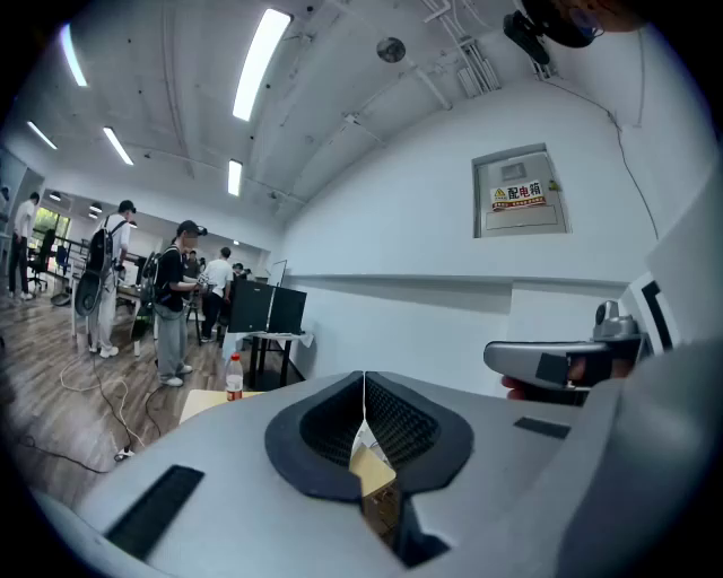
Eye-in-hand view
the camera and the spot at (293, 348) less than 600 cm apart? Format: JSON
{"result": true}

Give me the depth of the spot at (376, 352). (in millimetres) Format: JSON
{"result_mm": 1277}

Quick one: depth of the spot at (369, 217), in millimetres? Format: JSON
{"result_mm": 1476}

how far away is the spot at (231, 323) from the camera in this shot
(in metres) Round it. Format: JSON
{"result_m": 1.18}

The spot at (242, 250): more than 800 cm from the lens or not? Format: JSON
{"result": false}

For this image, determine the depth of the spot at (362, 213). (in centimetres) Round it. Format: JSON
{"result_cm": 159}

